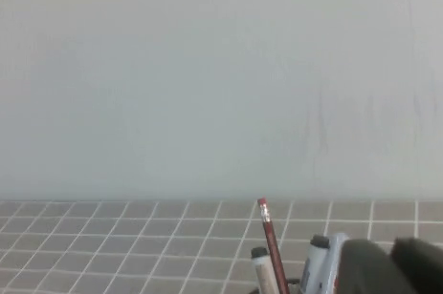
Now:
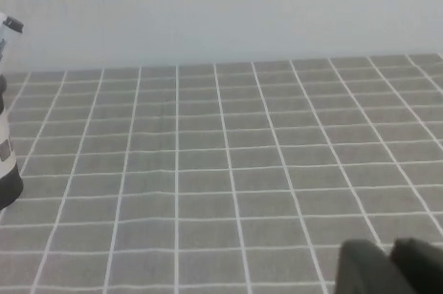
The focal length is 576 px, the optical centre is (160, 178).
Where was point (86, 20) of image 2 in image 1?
[399, 153]
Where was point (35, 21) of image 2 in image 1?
[341, 154]
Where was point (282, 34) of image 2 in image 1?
out of view
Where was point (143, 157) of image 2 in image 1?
out of view
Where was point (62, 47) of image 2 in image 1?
[369, 178]
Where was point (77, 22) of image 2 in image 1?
[389, 155]
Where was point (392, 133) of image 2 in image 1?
out of view
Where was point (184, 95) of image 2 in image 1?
out of view
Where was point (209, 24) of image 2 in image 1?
out of view
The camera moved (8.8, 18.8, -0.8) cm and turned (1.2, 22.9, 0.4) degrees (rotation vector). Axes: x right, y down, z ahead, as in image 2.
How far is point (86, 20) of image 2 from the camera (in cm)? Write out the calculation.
Match in image 1: (399, 153)
Lens distortion: small
Without the rotation = (399, 153) rotated by (-1.2, -22.9, -0.4) degrees = (156, 166)
Parallax in y = 166 - 20 = 146 px
Pixels from centre = 166 - 178 = -12 px
Depth = (focal length * move down - pixels from centre * move ahead) / parallax = (576 * 18.8 - (-12) * (-0.8)) / 146 = (10828.8 - 9.6) / 146 = 10819.2 / 146 = 74.1 cm
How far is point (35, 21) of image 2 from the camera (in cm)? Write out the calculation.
Match in image 1: (341, 154)
Lens distortion: small
Without the rotation = (341, 154) rotated by (-1.2, -22.9, -0.4) degrees = (105, 167)
Parallax in y = 167 - 21 = 146 px
Pixels from centre = 167 - 178 = -11 px
Depth = (focal length * move down - pixels from centre * move ahead) / parallax = (576 * 18.8 - (-11) * (-0.8)) / 146 = (10828.8 - 8.8) / 146 = 10820 / 146 = 74.1 cm
